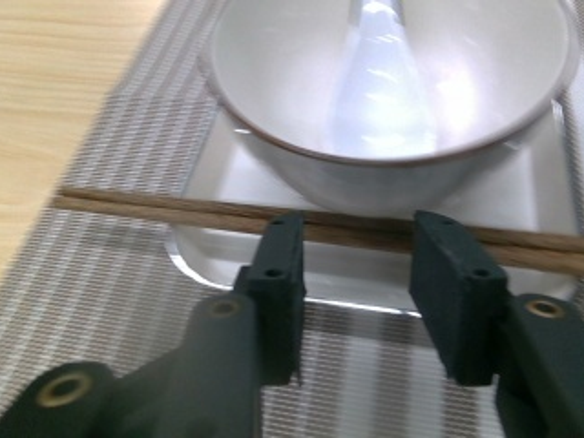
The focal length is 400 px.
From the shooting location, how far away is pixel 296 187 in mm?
115

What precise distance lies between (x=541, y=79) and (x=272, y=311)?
116mm

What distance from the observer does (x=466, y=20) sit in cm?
15.4

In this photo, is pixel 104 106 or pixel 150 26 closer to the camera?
pixel 104 106

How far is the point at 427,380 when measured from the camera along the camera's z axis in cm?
13.3

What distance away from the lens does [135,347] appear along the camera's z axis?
0.157 m

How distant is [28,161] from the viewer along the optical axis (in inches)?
8.58

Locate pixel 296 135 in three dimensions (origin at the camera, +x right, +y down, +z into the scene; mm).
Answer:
(2, -36, 171)

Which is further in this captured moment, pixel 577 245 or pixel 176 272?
pixel 176 272

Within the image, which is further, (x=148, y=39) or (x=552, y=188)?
(x=148, y=39)

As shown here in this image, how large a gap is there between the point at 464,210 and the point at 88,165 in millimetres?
182

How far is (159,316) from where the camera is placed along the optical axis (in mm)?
162

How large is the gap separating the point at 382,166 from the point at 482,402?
0.090 metres

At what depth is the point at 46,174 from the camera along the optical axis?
21.1cm

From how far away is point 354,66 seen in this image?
0.511 feet

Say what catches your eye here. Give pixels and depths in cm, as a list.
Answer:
- white spoon (382,83): 15.3 cm
- grey striped placemat (73,302): 17.1 cm
- white square plate (210,247): 17.0 cm
- white bowl (303,73): 17.4 cm

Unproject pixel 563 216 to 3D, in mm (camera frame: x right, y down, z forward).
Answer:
(104, -1, 144)

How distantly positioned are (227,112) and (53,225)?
0.124m
